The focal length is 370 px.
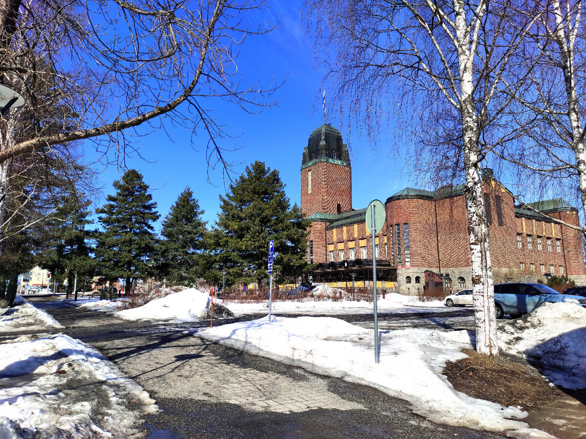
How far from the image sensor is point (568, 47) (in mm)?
7869

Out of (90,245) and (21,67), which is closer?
(21,67)

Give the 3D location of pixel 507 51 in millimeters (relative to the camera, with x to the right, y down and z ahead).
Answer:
(3819, -3004, 6573)

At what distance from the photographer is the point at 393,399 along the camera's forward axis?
16.7ft

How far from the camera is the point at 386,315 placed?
788 inches

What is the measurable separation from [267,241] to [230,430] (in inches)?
1105

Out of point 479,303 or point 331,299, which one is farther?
point 331,299

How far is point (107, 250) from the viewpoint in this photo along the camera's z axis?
139ft

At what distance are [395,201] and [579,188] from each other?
4527 cm

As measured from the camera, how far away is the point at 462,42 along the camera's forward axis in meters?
7.44

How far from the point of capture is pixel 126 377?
5.86 meters

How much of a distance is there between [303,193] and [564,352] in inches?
2744

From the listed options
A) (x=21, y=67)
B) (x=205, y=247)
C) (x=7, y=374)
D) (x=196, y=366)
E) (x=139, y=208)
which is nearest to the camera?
(x=21, y=67)

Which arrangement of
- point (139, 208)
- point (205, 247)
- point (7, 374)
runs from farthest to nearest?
point (139, 208), point (205, 247), point (7, 374)

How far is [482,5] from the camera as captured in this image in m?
6.82

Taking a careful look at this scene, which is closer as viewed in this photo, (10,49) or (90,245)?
(10,49)

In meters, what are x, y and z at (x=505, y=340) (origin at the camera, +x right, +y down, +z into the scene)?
(4.73, 2.69, 8.22)

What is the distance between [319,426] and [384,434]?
2.23 ft

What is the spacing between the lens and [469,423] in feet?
14.1

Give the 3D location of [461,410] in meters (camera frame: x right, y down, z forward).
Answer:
(2.08, 2.37, 4.57)

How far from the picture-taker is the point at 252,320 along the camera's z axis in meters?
14.6

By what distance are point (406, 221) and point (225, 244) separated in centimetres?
2913

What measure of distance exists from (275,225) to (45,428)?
2968cm
